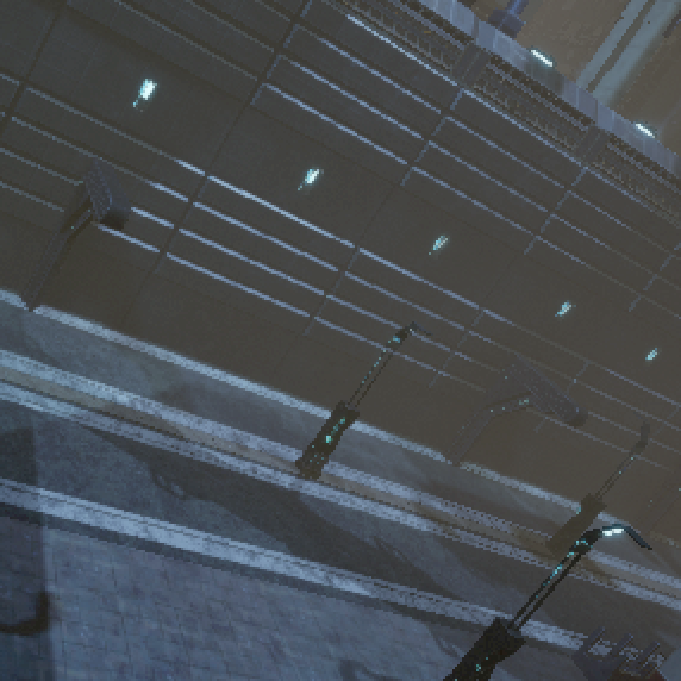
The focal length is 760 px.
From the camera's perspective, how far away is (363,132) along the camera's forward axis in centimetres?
2369

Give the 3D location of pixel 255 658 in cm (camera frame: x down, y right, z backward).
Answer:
(599, -175, -1538)

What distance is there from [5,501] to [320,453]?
10491mm

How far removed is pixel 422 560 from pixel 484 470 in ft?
36.4

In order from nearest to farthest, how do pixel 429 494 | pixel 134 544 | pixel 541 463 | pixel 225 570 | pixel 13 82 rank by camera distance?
pixel 134 544, pixel 225 570, pixel 13 82, pixel 429 494, pixel 541 463

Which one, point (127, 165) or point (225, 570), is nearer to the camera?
point (225, 570)

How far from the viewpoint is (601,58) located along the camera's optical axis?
102 feet

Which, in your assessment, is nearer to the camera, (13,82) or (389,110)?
(13,82)

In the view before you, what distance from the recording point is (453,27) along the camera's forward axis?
2373 cm

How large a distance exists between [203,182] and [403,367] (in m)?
10.9

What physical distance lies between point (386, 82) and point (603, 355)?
52.1 feet

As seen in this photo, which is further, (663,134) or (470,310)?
(663,134)

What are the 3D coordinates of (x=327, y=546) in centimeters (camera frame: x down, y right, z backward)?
(516, -52, -2064)

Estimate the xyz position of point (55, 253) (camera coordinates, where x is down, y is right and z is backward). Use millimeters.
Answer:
(-2516, -8277, -20955)

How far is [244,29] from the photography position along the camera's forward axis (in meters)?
20.7

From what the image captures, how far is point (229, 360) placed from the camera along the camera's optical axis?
26321mm

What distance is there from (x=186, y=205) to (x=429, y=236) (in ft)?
29.0

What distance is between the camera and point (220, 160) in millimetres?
22402

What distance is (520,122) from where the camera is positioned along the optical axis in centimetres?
2641

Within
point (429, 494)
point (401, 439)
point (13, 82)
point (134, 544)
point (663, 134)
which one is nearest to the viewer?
point (134, 544)

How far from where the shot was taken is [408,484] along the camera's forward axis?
27.5 m

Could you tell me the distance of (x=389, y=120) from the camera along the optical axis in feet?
78.3

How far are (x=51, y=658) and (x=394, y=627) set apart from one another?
30.6 ft
